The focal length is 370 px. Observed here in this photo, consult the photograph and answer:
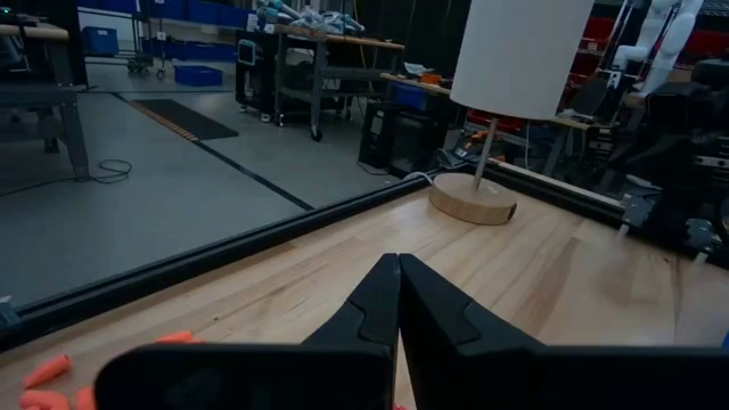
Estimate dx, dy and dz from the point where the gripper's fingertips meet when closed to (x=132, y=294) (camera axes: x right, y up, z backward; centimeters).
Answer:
(-21.3, -5.5, -20.8)

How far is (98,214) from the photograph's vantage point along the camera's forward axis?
1.947 m

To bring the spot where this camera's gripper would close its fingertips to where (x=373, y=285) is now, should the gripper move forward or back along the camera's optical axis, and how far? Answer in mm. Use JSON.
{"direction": "back", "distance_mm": 27}

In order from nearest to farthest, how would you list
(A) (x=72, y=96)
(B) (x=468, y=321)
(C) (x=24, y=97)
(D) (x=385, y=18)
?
1. (B) (x=468, y=321)
2. (C) (x=24, y=97)
3. (A) (x=72, y=96)
4. (D) (x=385, y=18)

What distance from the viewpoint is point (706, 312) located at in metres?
0.441

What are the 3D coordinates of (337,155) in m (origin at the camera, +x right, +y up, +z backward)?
(-0.273, 0.496, -3.448)

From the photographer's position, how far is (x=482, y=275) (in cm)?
44.0

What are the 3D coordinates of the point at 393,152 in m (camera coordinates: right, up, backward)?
(0.233, 0.497, -3.246)

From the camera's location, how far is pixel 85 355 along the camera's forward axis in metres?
0.264

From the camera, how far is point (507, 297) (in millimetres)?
407

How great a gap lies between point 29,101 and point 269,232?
2.195 metres

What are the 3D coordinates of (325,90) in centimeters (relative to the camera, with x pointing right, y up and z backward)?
(-43.8, 123.8, -386.4)

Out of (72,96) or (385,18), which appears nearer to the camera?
(72,96)

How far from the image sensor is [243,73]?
4080 millimetres

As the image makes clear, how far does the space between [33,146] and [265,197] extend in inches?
68.00

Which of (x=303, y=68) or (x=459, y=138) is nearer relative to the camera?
(x=459, y=138)

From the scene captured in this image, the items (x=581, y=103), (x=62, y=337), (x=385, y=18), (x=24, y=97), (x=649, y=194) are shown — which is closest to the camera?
(x=62, y=337)

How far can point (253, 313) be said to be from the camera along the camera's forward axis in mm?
328

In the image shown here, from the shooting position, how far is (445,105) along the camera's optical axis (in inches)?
123.27

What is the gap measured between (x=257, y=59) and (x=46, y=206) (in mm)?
2540

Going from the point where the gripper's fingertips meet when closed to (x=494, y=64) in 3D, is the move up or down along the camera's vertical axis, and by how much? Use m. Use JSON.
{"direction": "up", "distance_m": 0.209}

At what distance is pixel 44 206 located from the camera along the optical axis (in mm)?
1934

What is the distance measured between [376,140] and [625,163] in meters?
2.864

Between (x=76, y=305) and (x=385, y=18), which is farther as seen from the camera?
(x=385, y=18)

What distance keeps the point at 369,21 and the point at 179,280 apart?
14.515 feet

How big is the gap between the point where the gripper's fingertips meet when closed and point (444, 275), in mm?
333
